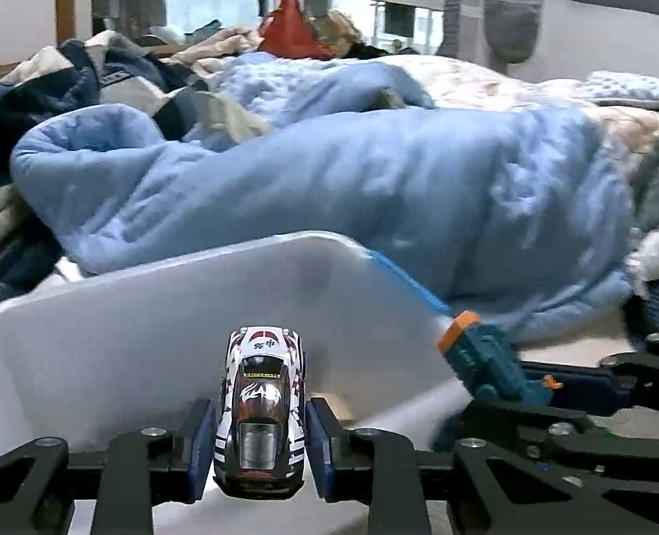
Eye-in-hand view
<question>Estimate the distance between the camera and pixel (390, 534). In metres, please.</question>
<answer>The depth of pixel (390, 534) is 0.064 metres.</answer>
<question>Farther one, pixel (327, 374) or pixel (573, 84)?</question>
<answer>Of pixel (327, 374) and pixel (573, 84), the one farther from the camera is pixel (573, 84).</answer>
<question>Quick sanity check: pixel (549, 378) more than 0.08 metres out from the camera? True or false?</question>
<answer>True.</answer>
